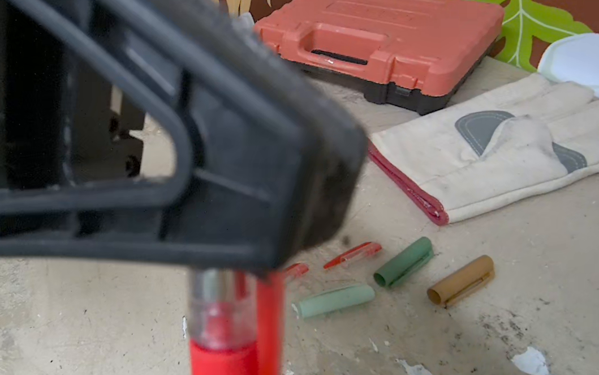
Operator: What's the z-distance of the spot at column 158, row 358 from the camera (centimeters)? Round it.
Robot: 26 centimetres.
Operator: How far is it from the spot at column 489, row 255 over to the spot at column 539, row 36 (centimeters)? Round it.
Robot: 36 centimetres.
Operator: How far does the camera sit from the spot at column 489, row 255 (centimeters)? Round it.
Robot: 35 centimetres.
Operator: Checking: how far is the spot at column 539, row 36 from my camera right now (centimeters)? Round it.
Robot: 59 centimetres.
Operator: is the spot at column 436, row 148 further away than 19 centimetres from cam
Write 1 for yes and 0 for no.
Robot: 1
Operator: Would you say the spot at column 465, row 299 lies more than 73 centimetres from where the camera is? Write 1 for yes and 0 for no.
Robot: 0
